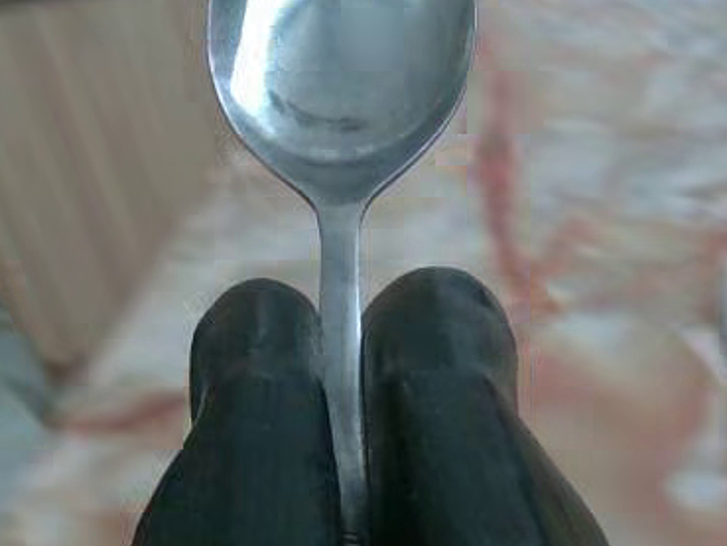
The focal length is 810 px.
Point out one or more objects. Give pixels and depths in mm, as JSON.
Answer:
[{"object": "spoon", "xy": [339, 6], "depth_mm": 120}]

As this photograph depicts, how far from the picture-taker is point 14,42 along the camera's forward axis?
97.7 centimetres

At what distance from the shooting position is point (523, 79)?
43.9cm

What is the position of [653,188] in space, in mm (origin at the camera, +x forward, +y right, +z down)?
(332, 114, -33)

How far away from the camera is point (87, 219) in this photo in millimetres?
1134

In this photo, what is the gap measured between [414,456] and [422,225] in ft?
0.862

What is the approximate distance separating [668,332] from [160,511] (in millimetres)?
223

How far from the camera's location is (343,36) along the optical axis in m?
0.120

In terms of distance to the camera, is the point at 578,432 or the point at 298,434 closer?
the point at 298,434

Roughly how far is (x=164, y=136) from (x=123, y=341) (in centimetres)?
78.2

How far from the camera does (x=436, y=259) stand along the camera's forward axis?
12.09 inches

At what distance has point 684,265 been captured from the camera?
28.7 cm

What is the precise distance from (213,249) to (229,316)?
0.245 m

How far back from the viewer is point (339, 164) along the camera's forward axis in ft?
0.389

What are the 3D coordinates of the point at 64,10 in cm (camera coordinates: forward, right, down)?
(94.2, -36.1, -31.6)

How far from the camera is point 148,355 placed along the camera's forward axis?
0.926 feet

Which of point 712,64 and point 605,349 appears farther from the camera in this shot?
point 712,64

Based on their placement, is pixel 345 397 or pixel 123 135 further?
pixel 123 135
